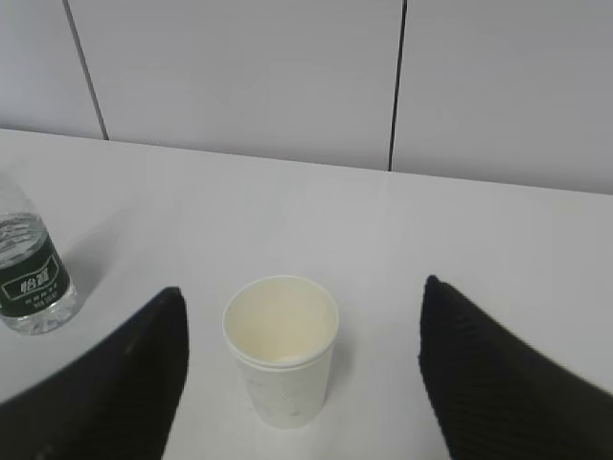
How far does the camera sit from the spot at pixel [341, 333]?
Approximately 39.0 cm
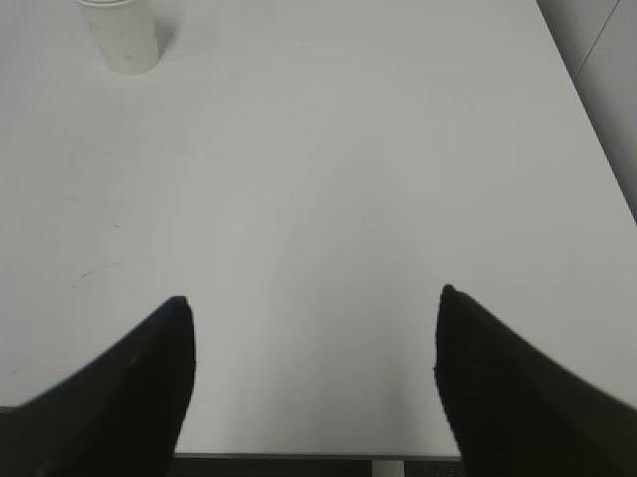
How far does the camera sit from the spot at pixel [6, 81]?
Approximately 47.8 cm
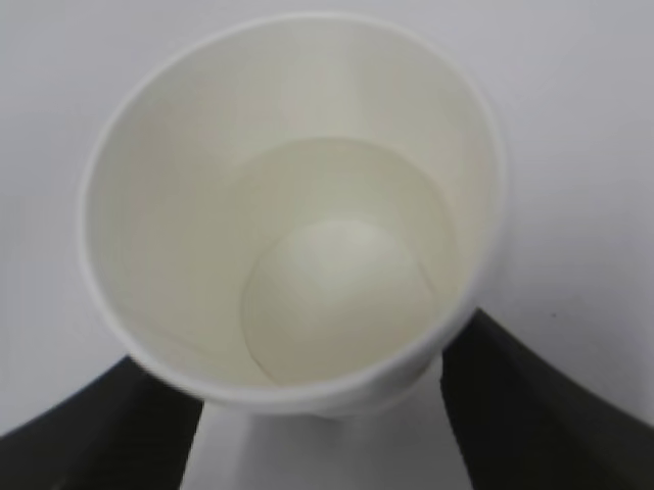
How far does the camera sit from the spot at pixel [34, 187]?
Approximately 21.6 cm
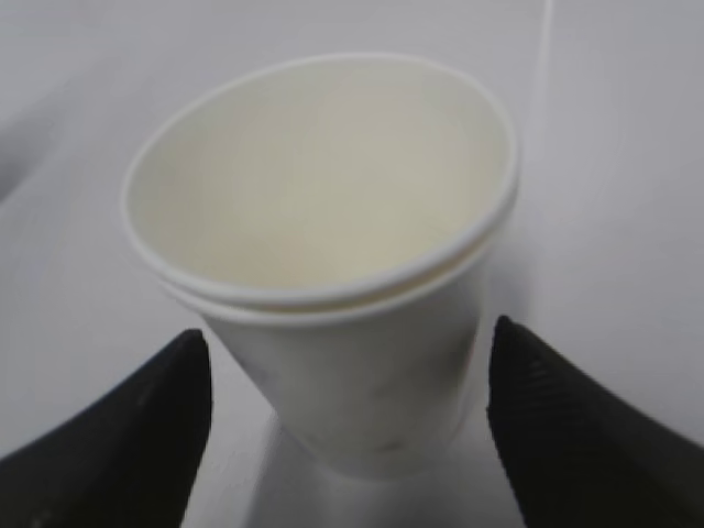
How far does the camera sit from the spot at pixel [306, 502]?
Approximately 14.1 cm
